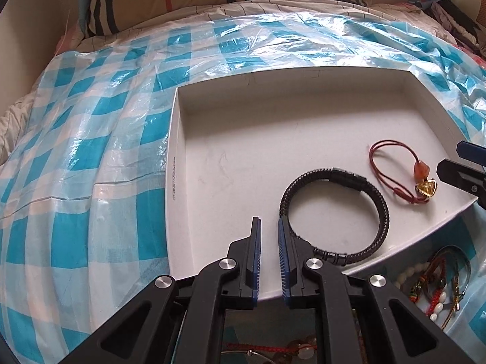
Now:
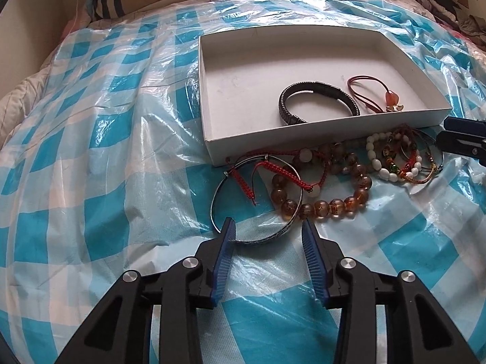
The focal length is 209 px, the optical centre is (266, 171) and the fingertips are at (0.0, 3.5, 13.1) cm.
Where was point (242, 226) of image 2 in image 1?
out of view
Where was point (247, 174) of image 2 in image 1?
out of view
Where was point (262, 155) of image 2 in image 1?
[246, 351]
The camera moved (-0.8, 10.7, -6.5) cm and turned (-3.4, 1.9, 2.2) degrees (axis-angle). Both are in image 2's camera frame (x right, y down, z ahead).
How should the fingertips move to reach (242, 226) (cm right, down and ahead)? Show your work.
In image 1: out of view, so can't triangulate
Depth ≈ 13.5 cm
Right of the camera ≈ -1.6 cm
Down from the camera ≈ 3.7 cm
From the fingertips = (right, down, depth) - fingertips = (-1.6, 3.7, 13.5) - (0.0, 3.5, 13.1) = (-1.6, 0.2, 0.4) cm
Between the fingers? yes
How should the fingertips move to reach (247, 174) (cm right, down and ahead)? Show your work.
In image 1: out of view, so can't triangulate
Depth ≈ 15.8 cm
Right of the camera = (x - centre x) × depth / focal length = (247 - 266) × 15.8 / 209 = -1.4 cm
Down from the camera = (y - centre y) × depth / focal length = (174 - 171) × 15.8 / 209 = 0.2 cm
From the fingertips = (right, down, depth) - fingertips = (-1.4, 0.2, 15.8) - (0.0, 3.5, 13.1) = (-1.4, -3.3, 2.7) cm
Between the fingers? no
